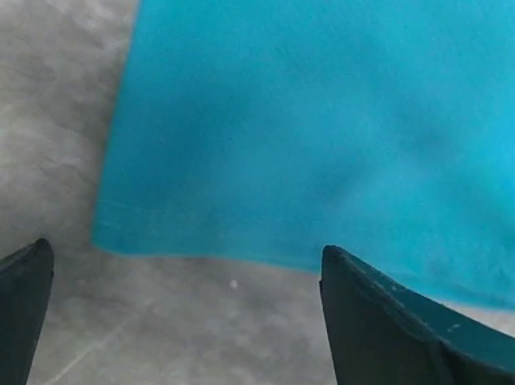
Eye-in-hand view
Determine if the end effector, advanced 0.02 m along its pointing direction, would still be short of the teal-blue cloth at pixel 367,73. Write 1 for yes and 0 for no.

1

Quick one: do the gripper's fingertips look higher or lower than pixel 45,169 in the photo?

In the photo, the gripper's fingertips appear lower than pixel 45,169.

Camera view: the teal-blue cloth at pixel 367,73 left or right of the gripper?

Right, as far as I can tell.

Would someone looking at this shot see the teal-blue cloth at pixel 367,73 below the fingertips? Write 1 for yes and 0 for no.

0.

